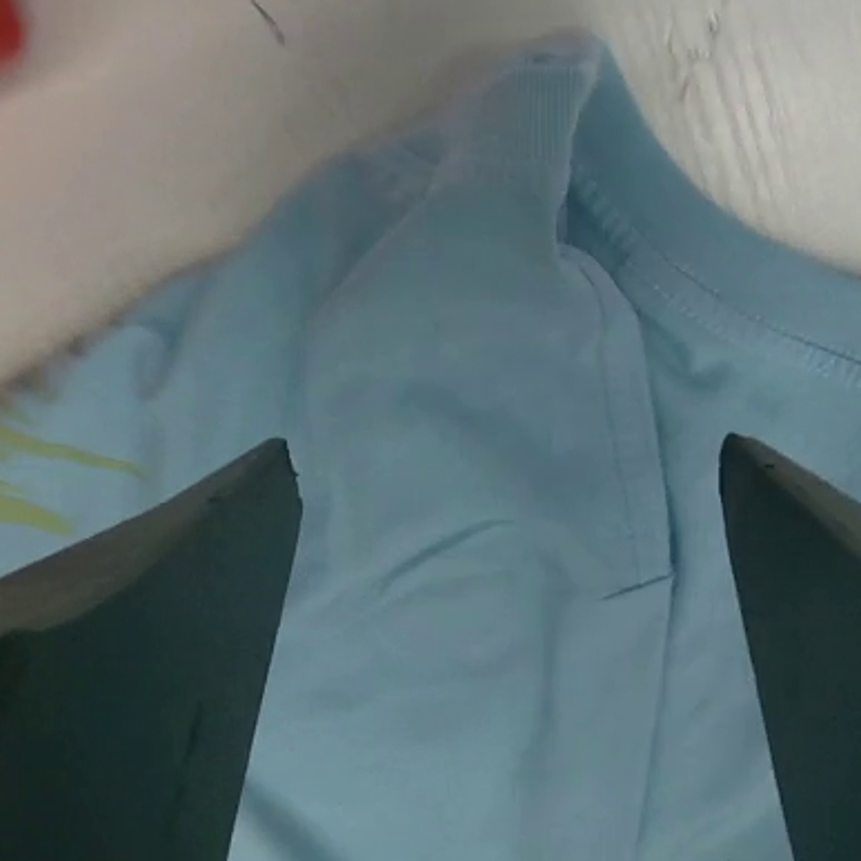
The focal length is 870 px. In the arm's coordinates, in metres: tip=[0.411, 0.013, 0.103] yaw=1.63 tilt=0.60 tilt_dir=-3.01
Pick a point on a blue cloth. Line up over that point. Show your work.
Blue cloth: pixel (503, 337)
Going straight down, the gripper lands at: (521, 324)
Gap right in the image ≈ -0.005 m
Gap up in the image ≈ -0.004 m
Image right, in the arm's axes = (cos(yaw), sin(yaw)) = (cos(1.63), sin(1.63)) = (-0.059, 0.998)
Image up, in the arm's axes = (-sin(yaw), cos(yaw)) = (-0.998, -0.059)
Move = gap right × image right + gap up × image up = -0.005 × (-0.059, 0.998) + (-0.004) × (-0.998, -0.059) = (0.004, -0.005) m
New position = tip + move = (0.411, 0.013) + (0.004, -0.005) = (0.415, 0.008) m
Length of the move = √(0.004² + (-0.005)²) = 0.006 m
Lined up before moving (within 0.02 m)? 0.006 < 0.02, so yes
